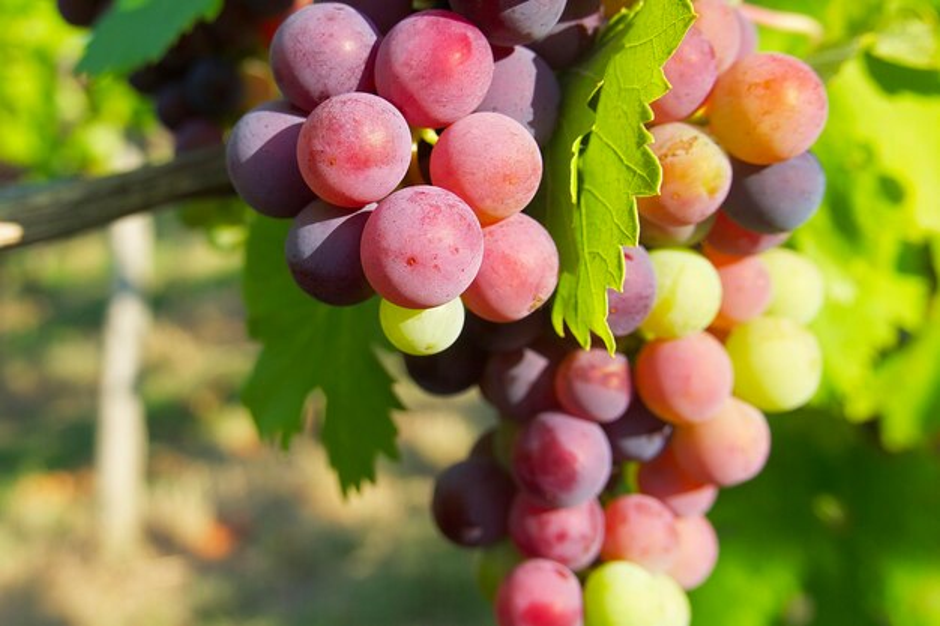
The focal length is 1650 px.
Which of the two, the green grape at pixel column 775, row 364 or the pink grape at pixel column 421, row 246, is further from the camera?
the green grape
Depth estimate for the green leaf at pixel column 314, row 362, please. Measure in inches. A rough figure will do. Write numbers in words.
eleven inches
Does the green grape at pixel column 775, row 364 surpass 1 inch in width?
no
